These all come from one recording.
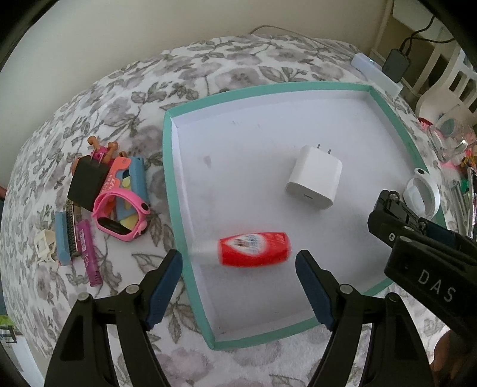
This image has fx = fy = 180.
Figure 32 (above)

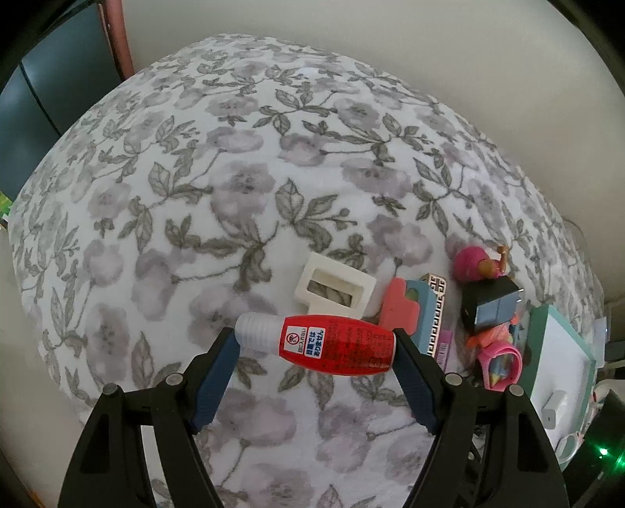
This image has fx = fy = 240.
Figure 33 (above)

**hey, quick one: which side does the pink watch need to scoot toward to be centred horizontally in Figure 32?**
Right.

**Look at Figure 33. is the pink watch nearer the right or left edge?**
Right.

